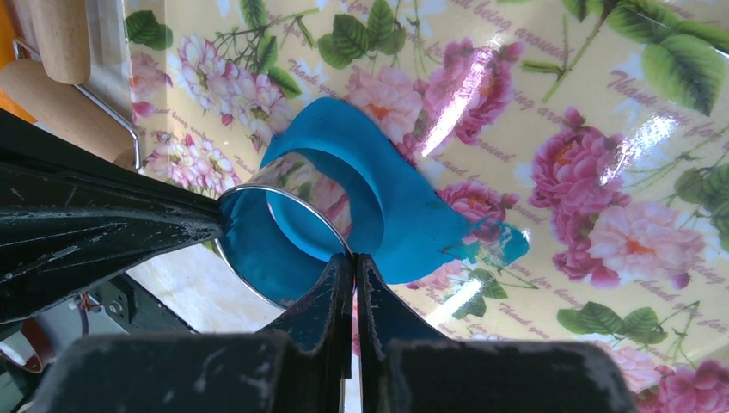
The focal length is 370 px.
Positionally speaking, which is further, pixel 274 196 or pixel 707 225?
pixel 274 196

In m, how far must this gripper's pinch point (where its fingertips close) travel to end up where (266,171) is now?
0.052

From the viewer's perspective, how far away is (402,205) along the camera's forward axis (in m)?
0.166

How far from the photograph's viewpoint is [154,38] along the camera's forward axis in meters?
0.187

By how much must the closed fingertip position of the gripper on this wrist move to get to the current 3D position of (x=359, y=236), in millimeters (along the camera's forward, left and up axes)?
(6, -2, 9)

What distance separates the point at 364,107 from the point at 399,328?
0.104 meters

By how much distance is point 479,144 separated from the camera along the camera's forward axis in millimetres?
141

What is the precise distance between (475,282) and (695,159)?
9.2cm

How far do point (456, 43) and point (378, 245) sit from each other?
8.7 cm

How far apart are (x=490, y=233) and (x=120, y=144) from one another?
22.0cm

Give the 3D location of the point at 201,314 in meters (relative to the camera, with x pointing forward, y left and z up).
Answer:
(0.342, 0.151, -0.097)

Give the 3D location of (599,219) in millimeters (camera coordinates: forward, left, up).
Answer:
(133, -85, -4)

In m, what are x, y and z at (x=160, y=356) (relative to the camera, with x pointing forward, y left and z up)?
(0.033, 0.018, -0.013)

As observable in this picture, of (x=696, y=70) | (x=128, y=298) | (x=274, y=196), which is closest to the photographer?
(x=696, y=70)

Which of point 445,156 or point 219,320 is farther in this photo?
point 219,320

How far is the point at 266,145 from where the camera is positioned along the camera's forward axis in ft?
0.629

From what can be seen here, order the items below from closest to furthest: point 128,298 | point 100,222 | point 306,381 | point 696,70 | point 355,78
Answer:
point 306,381 < point 696,70 < point 100,222 < point 355,78 < point 128,298

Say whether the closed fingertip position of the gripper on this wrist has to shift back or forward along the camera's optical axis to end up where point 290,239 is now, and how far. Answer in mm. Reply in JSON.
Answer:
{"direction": "forward", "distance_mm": 37}

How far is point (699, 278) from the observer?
0.418ft

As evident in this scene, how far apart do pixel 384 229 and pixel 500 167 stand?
5.7 cm

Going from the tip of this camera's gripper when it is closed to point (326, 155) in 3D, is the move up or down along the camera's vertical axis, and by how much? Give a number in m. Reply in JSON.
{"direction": "up", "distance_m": 0.044}

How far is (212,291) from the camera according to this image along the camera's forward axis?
0.310 m

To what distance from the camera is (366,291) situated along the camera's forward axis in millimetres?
100

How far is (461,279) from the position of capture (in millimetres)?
175

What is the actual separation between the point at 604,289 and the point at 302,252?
133mm

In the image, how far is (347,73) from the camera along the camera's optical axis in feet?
0.497

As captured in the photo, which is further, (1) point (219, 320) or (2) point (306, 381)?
(1) point (219, 320)
